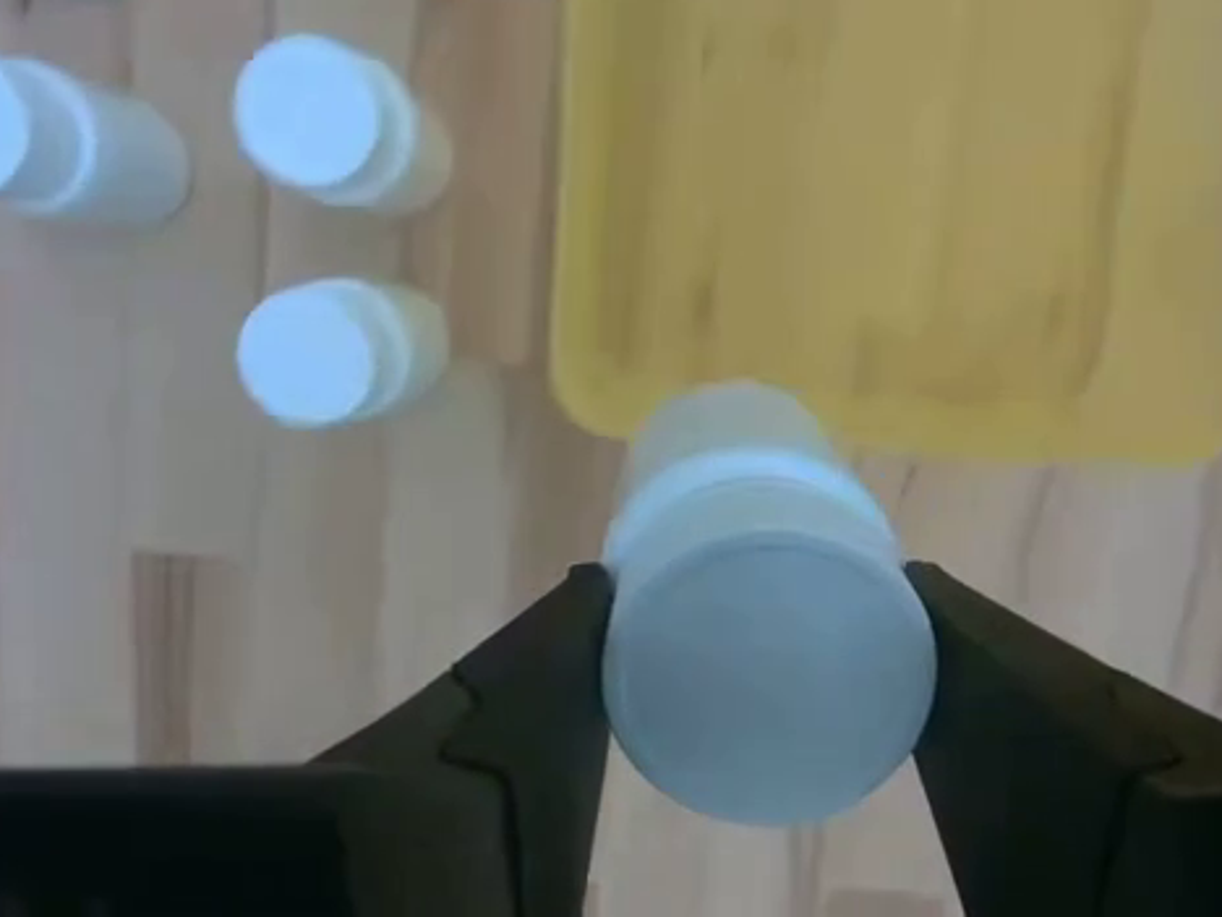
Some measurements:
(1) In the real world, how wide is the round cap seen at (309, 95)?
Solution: 36 millimeters
